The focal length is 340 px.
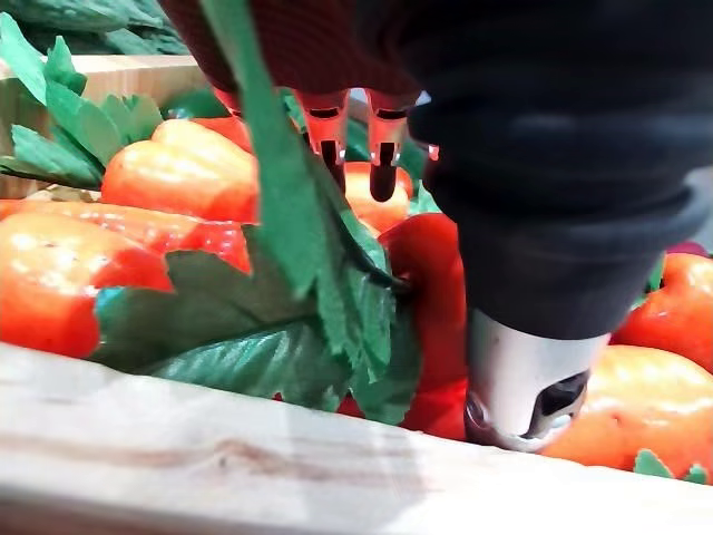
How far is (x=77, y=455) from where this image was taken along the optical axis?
0.091 meters

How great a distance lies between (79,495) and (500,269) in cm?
11.6

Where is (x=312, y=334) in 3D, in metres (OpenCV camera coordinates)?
(-0.015, 0.015, 0.089)

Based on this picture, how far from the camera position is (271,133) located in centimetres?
7.7

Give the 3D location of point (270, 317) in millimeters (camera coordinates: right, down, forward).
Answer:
(-26, 10, 89)

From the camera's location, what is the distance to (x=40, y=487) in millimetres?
83

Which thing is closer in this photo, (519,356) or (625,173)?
(625,173)

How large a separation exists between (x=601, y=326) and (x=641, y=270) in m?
0.012

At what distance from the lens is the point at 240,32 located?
0.067 m

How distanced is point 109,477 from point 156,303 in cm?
5.1

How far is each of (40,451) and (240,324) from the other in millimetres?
65

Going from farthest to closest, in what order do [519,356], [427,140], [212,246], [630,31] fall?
[212,246]
[519,356]
[427,140]
[630,31]

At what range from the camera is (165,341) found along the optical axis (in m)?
0.086

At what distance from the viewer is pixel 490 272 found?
0.286 ft

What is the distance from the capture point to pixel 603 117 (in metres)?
0.045

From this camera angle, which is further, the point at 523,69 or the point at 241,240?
the point at 241,240

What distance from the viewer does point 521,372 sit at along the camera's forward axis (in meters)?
0.087

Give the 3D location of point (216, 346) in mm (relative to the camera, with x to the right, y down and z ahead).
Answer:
(-40, 18, 88)

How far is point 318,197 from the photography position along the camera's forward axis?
0.088 metres

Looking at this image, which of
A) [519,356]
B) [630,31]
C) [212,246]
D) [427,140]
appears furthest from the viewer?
[212,246]

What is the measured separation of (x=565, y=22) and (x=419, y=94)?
0.197 ft

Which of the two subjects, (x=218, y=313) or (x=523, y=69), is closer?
(x=523, y=69)
